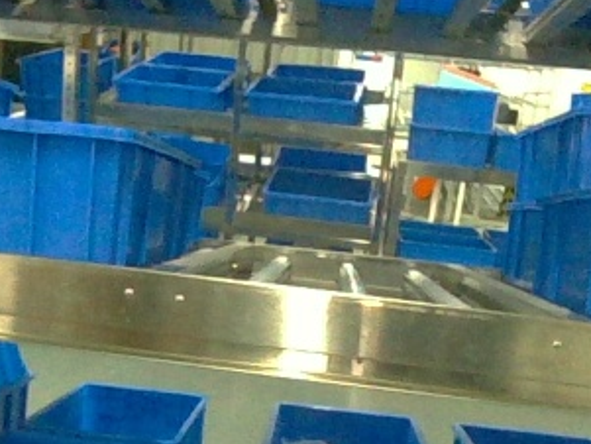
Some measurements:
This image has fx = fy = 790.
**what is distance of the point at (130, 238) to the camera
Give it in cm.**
93.1 cm

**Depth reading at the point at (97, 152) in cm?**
88.1 cm

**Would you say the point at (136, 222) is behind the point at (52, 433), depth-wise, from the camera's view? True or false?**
false

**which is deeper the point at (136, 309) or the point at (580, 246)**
the point at (580, 246)

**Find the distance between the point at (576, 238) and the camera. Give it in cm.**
107.7 cm

